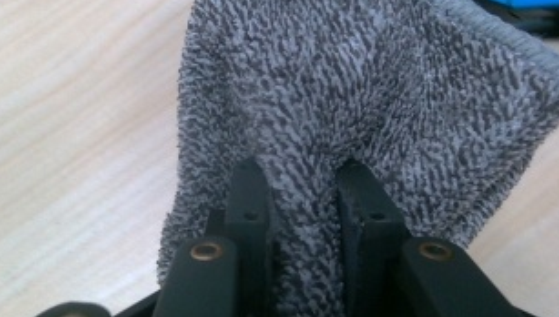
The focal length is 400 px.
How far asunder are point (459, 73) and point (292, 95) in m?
0.04

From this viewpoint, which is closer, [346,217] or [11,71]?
[346,217]

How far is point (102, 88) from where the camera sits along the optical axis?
0.18m

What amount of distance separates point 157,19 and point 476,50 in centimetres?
14.5

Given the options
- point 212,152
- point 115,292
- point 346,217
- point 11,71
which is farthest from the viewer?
point 11,71

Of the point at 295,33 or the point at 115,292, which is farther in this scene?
the point at 115,292

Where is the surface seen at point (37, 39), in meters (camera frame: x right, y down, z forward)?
(-0.119, -0.059, 0.186)

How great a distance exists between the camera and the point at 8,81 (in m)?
0.18

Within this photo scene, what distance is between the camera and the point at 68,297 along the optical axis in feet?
0.51

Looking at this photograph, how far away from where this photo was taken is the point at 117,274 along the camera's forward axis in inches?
6.23

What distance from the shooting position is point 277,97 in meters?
0.10

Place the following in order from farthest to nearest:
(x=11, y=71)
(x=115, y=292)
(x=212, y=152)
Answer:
(x=11, y=71), (x=115, y=292), (x=212, y=152)

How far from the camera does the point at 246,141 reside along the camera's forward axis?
0.10 metres

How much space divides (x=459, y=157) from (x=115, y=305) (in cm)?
13.8

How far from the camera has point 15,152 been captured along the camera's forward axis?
0.566 feet

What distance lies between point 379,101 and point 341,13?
2.5 cm

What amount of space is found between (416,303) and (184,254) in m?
0.04

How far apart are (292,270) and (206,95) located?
0.175 feet

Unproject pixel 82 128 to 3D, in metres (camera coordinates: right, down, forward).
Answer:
(-0.090, -0.014, 0.174)

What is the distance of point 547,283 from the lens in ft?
0.50

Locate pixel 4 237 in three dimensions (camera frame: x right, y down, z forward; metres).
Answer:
(-0.119, 0.034, 0.163)

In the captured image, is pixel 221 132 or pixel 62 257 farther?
pixel 62 257

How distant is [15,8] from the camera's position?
7.53 inches
